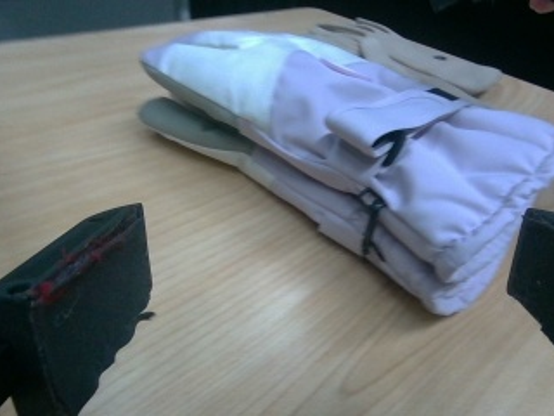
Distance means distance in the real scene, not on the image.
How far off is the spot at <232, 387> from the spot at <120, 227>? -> 93 millimeters
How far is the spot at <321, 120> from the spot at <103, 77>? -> 268 millimeters
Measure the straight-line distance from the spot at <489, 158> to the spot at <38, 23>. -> 1594 millimeters
